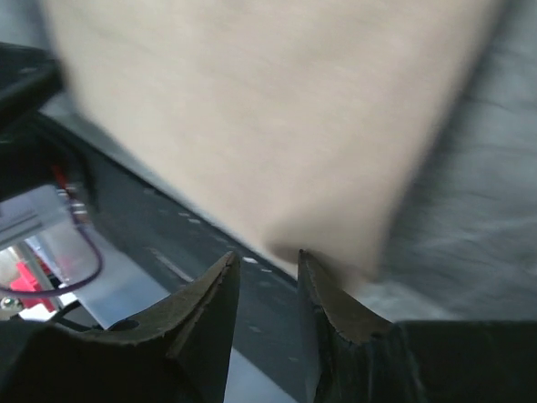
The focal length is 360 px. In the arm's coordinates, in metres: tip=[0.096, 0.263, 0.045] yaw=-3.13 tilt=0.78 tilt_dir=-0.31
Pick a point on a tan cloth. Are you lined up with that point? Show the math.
Tan cloth: pixel (289, 114)
Where the gripper would land if lowered straight down: (311, 229)
Offset right in the picture ~ -0.013 m
Offset up in the picture ~ 0.052 m
Picture right, in the arm's axes = (cos(yaw), sin(yaw)) = (cos(-3.13), sin(-3.13)) = (-1.000, -0.012)
Picture up, in the arm's axes = (-sin(yaw), cos(yaw)) = (0.012, -1.000)
Move = offset right * picture right + offset up * picture up = -0.013 * (-1.000, -0.012) + 0.052 * (0.012, -1.000) = (0.014, -0.052) m
New position = tip + move = (0.096, 0.263) + (0.014, -0.052) = (0.110, 0.211) m
Distance to move = sqrt(0.014**2 + (-0.052)**2) = 0.054 m
Lined up (within 0.02 m)? 0.054 >= 0.02, so no
